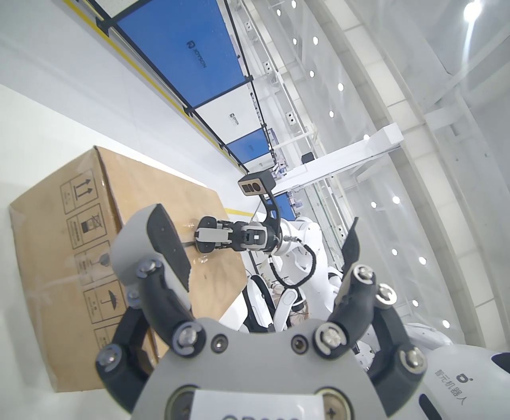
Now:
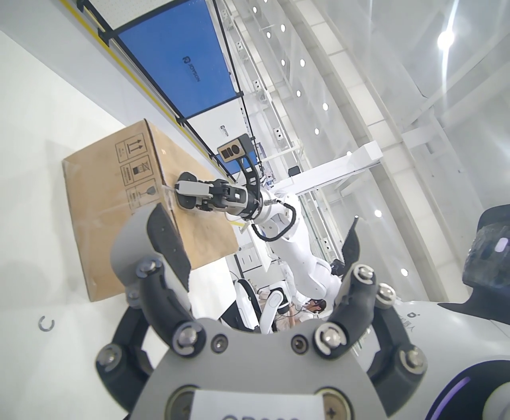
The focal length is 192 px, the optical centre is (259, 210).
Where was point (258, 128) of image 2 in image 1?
[269, 113]
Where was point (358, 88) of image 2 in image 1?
[377, 65]
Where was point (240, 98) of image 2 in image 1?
[249, 83]
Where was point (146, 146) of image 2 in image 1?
[96, 190]
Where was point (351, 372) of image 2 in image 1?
on the gripper
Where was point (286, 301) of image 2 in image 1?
[300, 299]
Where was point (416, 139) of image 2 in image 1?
[440, 120]
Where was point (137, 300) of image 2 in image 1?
on the gripper
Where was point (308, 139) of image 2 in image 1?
[322, 123]
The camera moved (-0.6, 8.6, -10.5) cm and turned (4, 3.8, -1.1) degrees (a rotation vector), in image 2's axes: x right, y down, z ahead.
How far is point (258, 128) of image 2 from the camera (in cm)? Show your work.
Same point in image 1: (269, 113)
Lens distortion: small
Without the rotation = (269, 113) rotated by (-4, -3.8, 1.1) degrees = (258, 129)
Parallax in y = 129 - 128 = 1 px, too small to triangulate
Depth ≈ 611.0 cm
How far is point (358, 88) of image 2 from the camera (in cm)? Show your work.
Same point in image 1: (377, 65)
Lens distortion: too large to triangulate
Depth ≈ 448.5 cm
